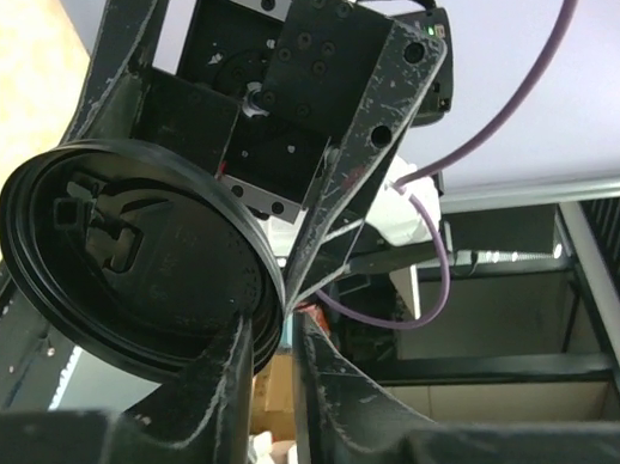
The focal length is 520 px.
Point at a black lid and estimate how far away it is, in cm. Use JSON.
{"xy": [140, 261], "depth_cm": 16.4}
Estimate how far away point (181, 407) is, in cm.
7.6
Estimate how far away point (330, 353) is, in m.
0.104
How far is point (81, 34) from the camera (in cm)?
73.6
